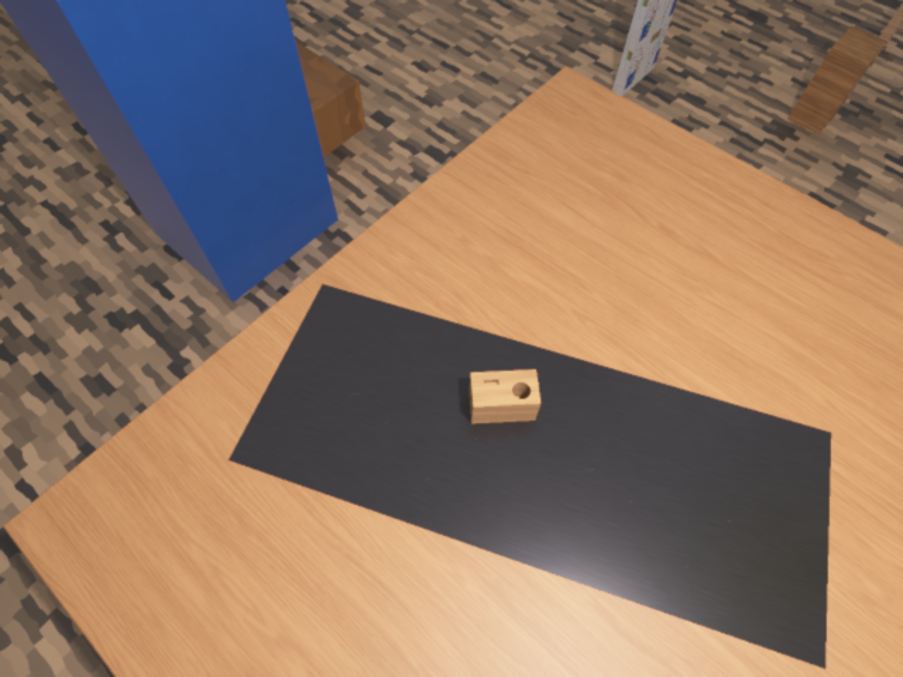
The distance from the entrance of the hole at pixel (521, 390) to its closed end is 43 mm.
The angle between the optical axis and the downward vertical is 29 degrees.
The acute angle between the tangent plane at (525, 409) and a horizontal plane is 88 degrees.
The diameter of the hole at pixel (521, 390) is 22 mm.
